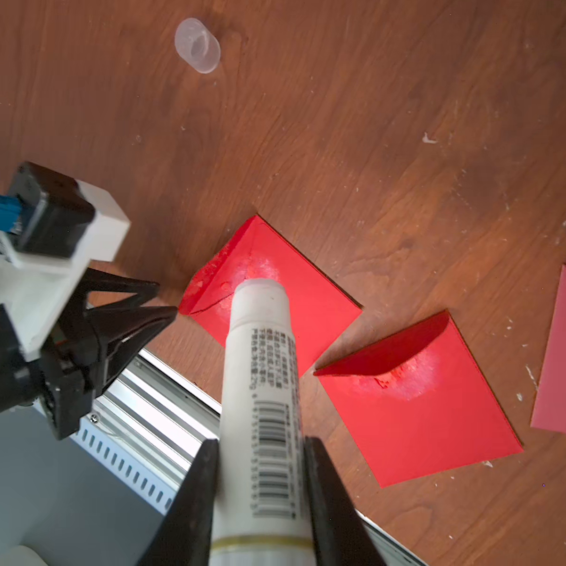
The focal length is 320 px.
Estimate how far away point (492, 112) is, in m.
0.200
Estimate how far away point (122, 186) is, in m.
0.288
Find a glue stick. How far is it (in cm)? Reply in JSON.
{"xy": [260, 517], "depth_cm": 6.5}
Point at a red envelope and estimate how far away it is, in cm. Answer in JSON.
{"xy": [411, 395], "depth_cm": 24.7}
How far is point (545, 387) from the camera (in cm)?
21.9
